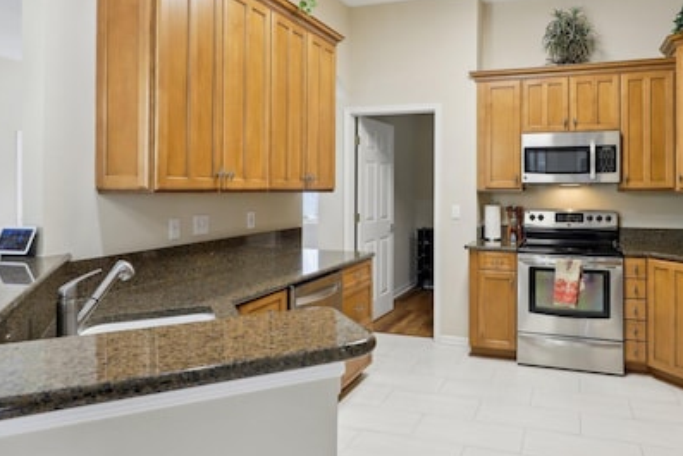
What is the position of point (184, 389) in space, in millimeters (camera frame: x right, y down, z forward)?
(-220, 231, 785)

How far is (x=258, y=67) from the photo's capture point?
2884 mm

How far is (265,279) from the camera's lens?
257 cm

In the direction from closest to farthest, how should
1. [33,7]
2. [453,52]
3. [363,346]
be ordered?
[363,346] → [33,7] → [453,52]

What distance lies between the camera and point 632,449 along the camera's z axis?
8.29ft

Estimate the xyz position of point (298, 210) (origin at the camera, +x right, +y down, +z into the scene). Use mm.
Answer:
(-314, -149, 3990)

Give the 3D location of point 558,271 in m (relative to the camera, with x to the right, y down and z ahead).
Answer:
(1.65, 0.32, 3.60)

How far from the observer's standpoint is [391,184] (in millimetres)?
5455

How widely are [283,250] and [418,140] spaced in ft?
12.0

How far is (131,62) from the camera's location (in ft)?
7.49

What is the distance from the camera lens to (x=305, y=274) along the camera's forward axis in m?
2.70

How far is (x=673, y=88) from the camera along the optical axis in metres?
3.47

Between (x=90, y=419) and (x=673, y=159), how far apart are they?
408cm

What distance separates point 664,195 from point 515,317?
63.9 inches

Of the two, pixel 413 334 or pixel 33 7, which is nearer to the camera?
pixel 33 7

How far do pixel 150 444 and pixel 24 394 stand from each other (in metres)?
0.19

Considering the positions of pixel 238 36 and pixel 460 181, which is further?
pixel 460 181

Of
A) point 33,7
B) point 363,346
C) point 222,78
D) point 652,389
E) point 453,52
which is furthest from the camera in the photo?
point 453,52

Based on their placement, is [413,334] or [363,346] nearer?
[363,346]

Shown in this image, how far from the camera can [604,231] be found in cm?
394

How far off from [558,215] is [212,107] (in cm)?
293

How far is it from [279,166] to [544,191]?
95.7 inches

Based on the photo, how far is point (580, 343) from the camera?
11.8ft
